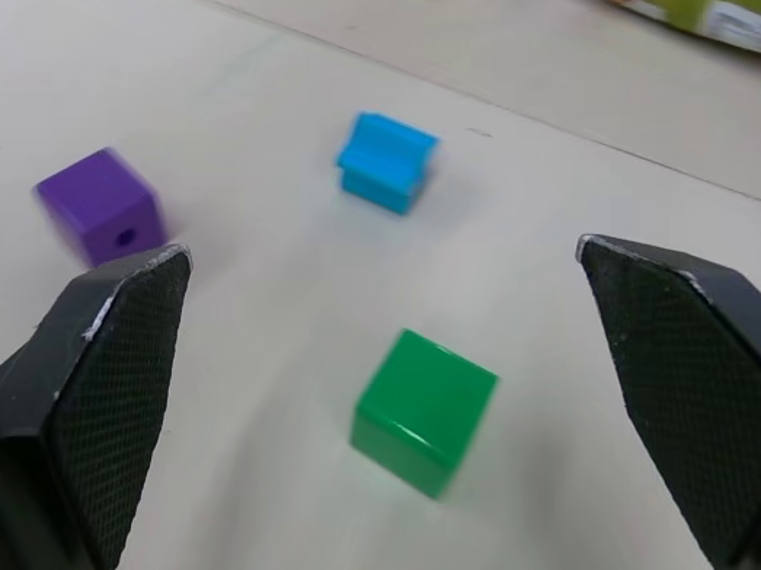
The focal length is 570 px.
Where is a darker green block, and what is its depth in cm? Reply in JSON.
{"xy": [425, 409], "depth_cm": 14.2}
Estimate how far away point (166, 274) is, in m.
0.091
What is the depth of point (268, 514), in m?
0.147
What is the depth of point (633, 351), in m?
0.086
